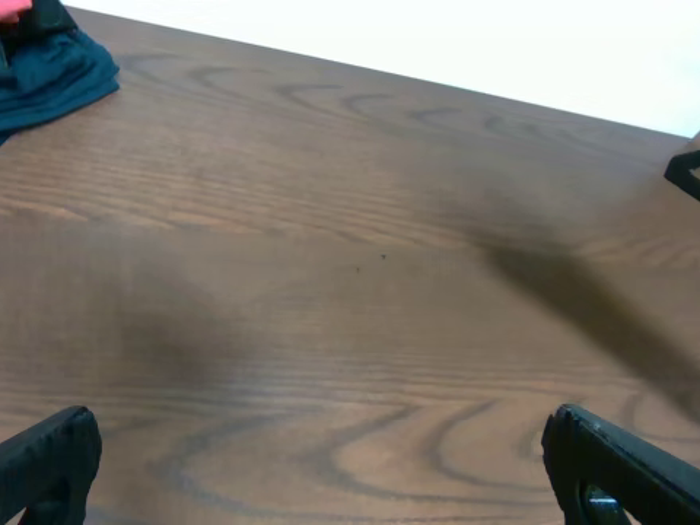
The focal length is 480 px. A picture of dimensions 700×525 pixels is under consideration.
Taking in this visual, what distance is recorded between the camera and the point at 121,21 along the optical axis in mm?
598

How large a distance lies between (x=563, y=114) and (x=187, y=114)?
668 millimetres

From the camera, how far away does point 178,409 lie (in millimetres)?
349

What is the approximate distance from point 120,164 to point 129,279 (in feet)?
0.46

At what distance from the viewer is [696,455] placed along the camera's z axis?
50.3 centimetres

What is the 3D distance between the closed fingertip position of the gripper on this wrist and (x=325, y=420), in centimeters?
30.6

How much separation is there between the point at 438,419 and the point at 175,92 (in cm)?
46.4

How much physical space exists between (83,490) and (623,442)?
96 mm

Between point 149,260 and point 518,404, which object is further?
point 518,404

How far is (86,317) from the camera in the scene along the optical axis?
36.3 cm

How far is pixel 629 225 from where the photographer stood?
724mm

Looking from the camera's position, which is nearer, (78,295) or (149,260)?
(78,295)

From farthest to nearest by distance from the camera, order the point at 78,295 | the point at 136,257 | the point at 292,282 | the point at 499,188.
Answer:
the point at 499,188 → the point at 292,282 → the point at 136,257 → the point at 78,295

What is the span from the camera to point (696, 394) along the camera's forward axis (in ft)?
1.83

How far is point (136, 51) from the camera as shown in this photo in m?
0.57

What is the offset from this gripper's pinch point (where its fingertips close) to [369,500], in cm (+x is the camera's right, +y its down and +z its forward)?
(2.1, 14.8, 26.6)

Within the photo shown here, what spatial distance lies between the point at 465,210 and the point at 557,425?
535 mm

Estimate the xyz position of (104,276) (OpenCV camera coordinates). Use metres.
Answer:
(-0.208, 0.012, 0.388)

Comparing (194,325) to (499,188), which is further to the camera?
(499,188)

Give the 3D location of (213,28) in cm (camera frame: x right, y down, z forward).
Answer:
(-18.8, -32.3, 64.1)

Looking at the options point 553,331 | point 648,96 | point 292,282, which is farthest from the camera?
point 648,96

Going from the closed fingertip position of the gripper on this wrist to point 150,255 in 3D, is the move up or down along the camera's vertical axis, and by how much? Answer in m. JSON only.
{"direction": "up", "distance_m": 0.040}

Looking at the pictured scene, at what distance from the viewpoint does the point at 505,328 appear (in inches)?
20.24

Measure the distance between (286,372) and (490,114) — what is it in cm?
58.0

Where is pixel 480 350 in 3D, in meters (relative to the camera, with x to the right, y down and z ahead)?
(0.131, 0.089, 0.484)

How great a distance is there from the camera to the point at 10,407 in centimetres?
30.9

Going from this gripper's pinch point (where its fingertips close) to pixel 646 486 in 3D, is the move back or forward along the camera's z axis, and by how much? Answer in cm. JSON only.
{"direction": "back", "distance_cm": 2.5}
